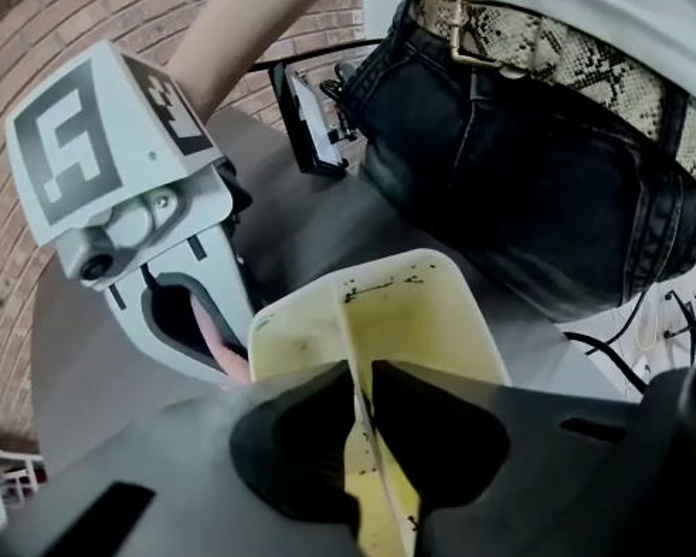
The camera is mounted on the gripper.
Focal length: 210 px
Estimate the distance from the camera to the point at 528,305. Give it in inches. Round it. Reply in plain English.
The point at 528,305 sits 7in from the camera.
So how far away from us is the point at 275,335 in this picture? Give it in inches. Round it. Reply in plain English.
The camera is separated from the point at 275,335 by 5in.
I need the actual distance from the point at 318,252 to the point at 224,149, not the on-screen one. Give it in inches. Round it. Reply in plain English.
The straight-line distance between the point at 318,252 and the point at 224,149 is 13in.
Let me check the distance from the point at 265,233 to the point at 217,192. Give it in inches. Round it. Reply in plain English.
The vector from the point at 265,233 to the point at 217,192 has a length of 6in.
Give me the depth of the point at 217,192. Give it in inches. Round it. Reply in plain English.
The camera depth at the point at 217,192 is 4in.
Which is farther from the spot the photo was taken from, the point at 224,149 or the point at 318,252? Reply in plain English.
For the point at 224,149 versus the point at 318,252, the deeper object is the point at 224,149.
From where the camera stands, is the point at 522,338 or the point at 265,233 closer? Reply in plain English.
In this photo, of the point at 522,338 and the point at 265,233, the one closer to the camera is the point at 522,338.
